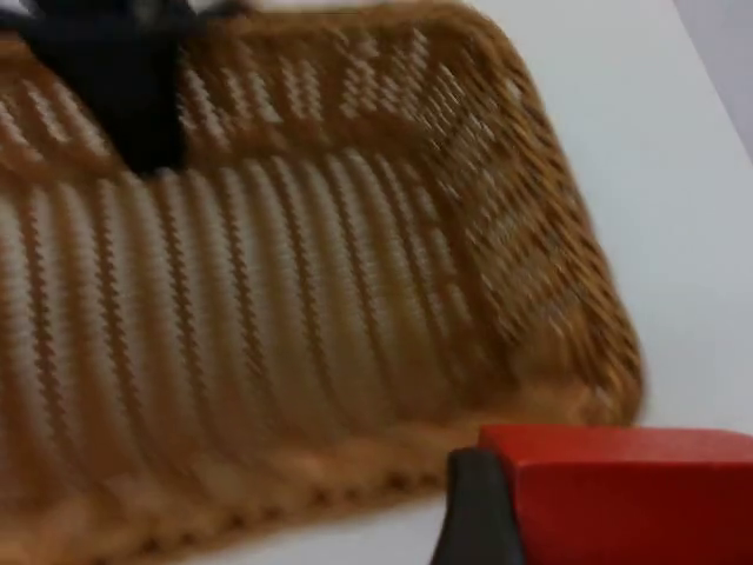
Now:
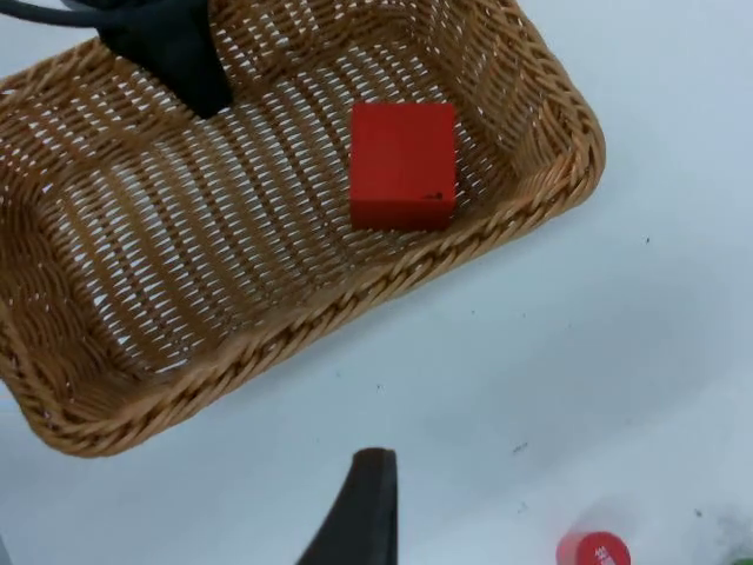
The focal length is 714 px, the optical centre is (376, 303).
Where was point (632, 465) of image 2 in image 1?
out of view
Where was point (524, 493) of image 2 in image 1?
out of view
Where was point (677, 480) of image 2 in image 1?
out of view
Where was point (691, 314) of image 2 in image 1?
out of view
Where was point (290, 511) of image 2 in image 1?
out of view
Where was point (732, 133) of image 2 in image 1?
[723, 393]
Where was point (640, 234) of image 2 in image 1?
hidden
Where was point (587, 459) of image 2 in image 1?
out of view
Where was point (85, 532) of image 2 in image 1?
out of view
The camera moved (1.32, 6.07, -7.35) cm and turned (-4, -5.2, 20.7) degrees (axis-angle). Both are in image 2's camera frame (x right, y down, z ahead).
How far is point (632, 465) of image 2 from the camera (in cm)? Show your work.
Same point in image 1: out of view, so can't triangulate
Depth ~ 46.4 cm
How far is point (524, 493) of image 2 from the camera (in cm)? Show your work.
Same point in image 1: out of view, so can't triangulate
Depth ~ 45.8 cm
